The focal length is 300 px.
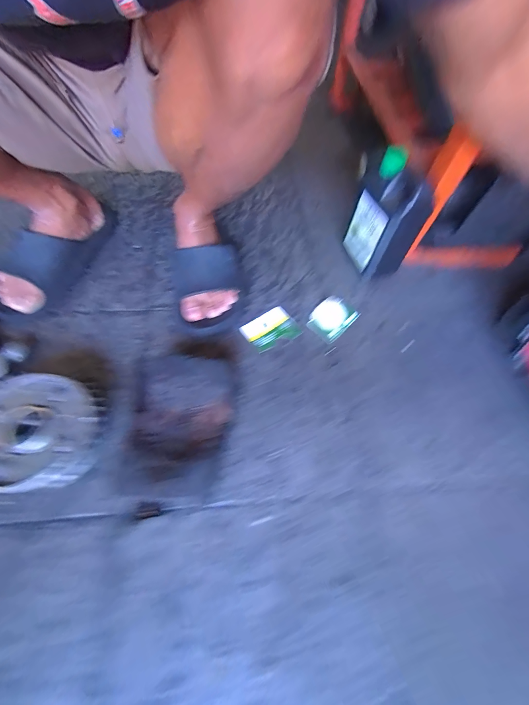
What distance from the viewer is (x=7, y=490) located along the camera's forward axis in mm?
306

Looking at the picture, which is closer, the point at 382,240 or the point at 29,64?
the point at 29,64

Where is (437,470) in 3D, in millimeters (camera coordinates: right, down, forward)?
(227, 155, 400)

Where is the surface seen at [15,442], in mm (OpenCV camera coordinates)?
(-269, 98, 328)

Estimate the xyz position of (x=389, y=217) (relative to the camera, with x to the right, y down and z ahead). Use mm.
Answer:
(193, -208, 469)

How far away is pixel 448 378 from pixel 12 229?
2.675ft

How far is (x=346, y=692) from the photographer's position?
0.29m

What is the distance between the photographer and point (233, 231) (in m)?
0.62

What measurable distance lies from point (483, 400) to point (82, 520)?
21.20 inches

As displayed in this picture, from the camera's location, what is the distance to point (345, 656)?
30.0cm

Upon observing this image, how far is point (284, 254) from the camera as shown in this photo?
23.26 inches

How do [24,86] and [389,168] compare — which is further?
[389,168]

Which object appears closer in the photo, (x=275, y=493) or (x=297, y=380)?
(x=275, y=493)

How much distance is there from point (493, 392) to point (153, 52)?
0.55 meters

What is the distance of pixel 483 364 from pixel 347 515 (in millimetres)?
316

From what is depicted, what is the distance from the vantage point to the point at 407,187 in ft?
1.51

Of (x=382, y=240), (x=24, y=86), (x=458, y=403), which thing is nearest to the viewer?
(x=24, y=86)

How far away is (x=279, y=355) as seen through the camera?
0.48 metres

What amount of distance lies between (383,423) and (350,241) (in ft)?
1.12

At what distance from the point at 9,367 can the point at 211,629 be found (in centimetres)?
41.7

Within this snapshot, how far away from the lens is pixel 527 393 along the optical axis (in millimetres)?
424

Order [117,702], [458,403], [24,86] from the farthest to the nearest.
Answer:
[458,403] > [24,86] > [117,702]

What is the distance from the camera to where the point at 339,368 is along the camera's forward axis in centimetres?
47.1
